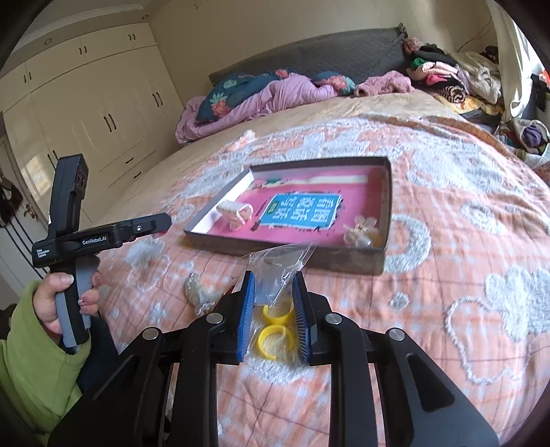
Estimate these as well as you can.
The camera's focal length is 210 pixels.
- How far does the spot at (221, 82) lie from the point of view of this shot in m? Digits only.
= 1.39
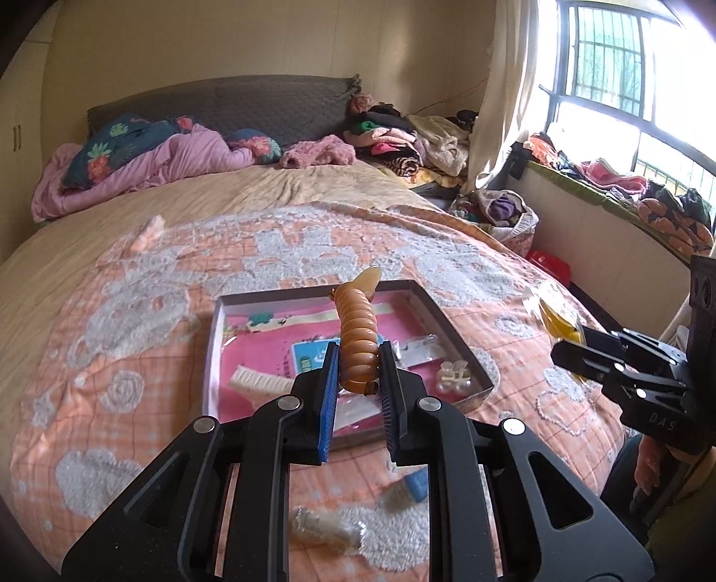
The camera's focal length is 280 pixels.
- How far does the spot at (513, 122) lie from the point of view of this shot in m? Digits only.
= 1.34
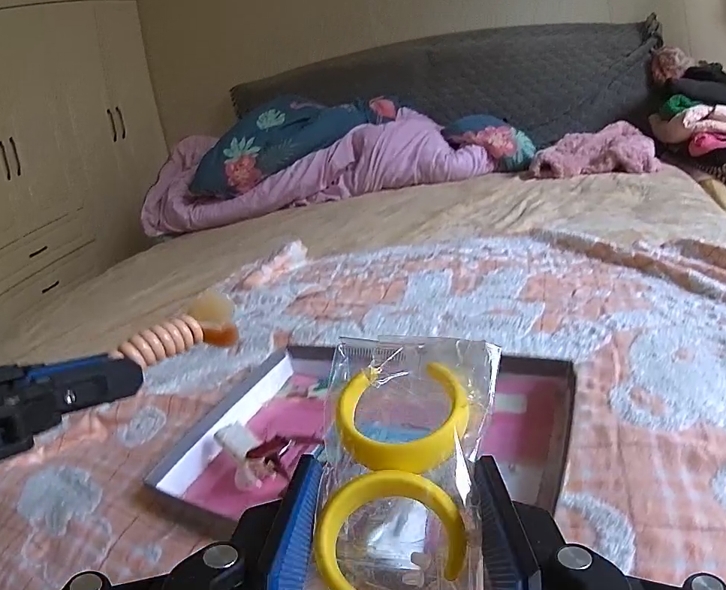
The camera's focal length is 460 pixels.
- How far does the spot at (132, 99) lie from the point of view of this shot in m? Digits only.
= 2.52
